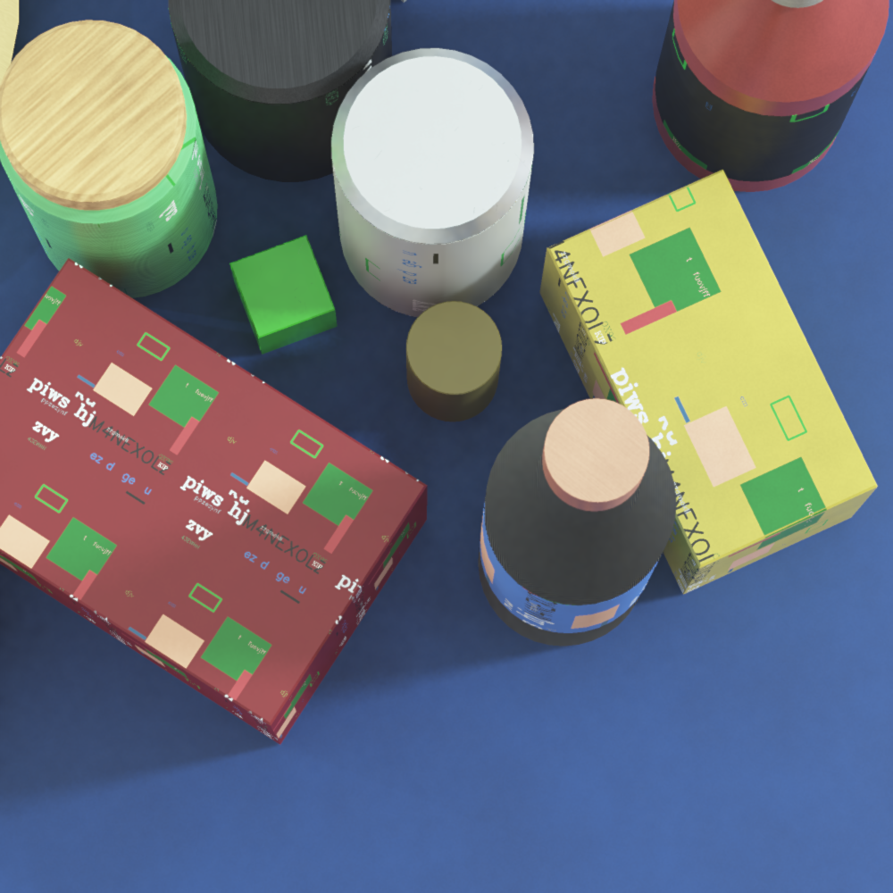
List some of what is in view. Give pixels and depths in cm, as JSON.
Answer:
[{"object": "box", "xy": [189, 502], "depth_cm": 107.6}, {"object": "cylinder", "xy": [453, 361], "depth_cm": 110.9}]

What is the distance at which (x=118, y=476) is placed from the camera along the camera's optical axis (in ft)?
3.535

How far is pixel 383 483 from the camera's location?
107.8 cm

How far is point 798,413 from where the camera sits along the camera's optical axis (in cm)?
108.9

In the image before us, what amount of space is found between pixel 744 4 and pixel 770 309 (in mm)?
112

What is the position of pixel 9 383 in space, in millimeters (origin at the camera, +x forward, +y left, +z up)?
(1083, 146, 21)

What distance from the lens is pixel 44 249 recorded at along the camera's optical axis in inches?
46.01

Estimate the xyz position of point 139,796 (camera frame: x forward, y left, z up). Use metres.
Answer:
(1.135, 0.108, -0.123)

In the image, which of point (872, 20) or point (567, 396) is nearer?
point (872, 20)

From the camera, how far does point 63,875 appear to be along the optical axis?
3.706 ft

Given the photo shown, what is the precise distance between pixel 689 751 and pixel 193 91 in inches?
11.38

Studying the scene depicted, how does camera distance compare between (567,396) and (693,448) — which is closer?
(693,448)

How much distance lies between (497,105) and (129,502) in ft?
0.589

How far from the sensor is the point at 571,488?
3.021ft

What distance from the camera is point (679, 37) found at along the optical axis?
3.525 ft

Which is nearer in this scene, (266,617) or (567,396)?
(266,617)

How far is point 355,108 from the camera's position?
1052mm

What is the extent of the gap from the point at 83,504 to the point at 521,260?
19.6 cm
